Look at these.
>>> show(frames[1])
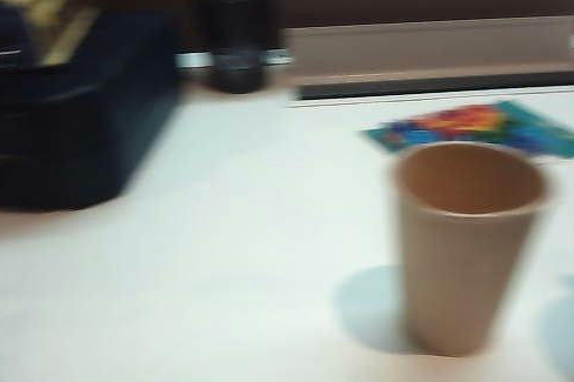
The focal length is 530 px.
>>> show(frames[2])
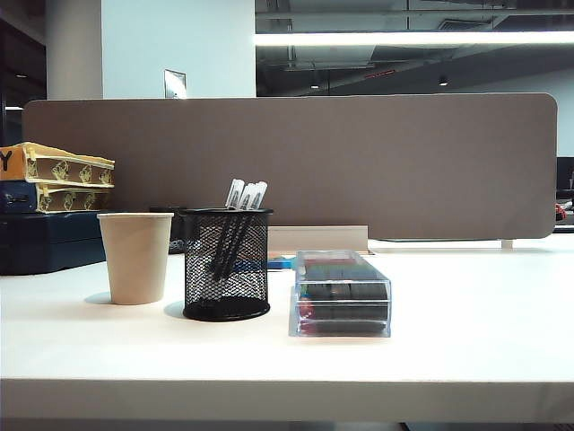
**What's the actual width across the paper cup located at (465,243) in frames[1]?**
2.2 inches

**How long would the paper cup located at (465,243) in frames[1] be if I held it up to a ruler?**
4.1 inches

